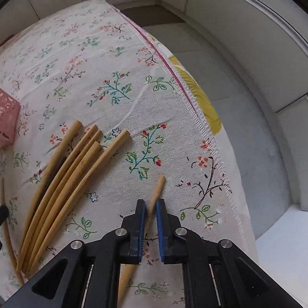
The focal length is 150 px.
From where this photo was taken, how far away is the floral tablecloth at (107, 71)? Looks like 150 mm.
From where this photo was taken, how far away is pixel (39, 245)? Looks like 103 mm.
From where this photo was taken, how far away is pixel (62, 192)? Looks like 117 mm.
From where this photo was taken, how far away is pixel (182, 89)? Looks like 140 mm.
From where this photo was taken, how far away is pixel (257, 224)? Looks like 421 mm.
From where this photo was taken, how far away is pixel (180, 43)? Looks like 568 mm.
